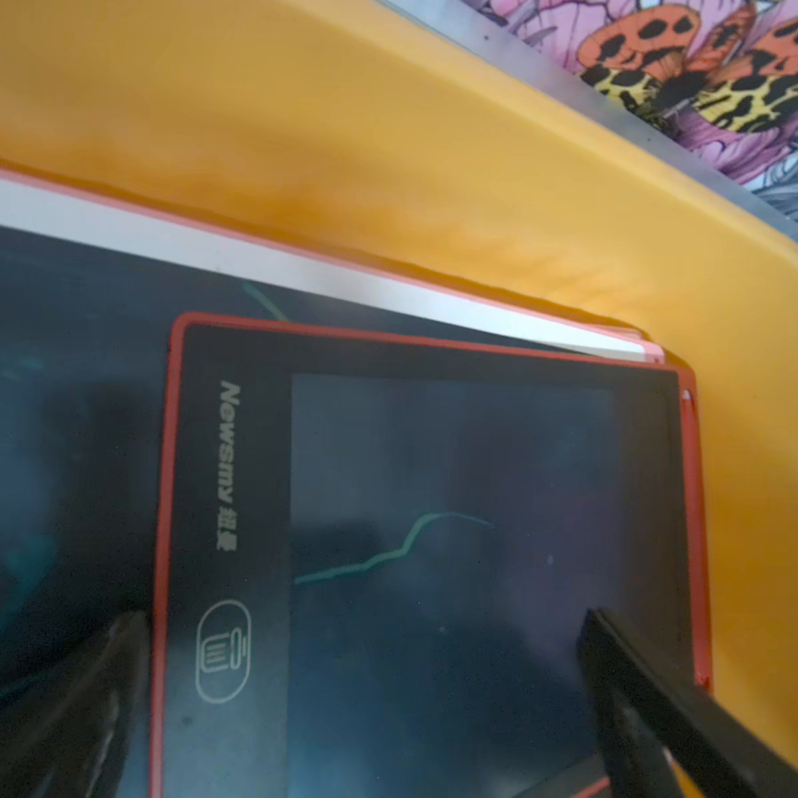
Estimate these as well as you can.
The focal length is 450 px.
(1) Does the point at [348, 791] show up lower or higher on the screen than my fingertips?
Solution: lower
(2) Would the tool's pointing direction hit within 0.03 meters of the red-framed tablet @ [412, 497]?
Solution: yes
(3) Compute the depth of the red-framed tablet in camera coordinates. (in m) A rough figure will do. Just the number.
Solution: 0.13
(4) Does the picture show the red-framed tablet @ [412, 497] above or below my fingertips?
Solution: above
